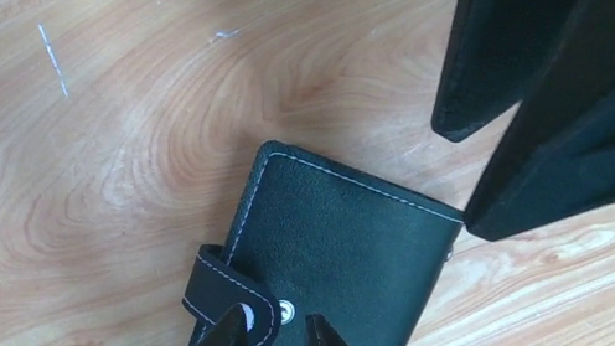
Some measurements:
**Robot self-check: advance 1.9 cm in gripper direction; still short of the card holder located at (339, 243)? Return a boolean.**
True

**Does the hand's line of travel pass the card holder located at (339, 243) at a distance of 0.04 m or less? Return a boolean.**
True

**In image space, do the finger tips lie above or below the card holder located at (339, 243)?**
Below

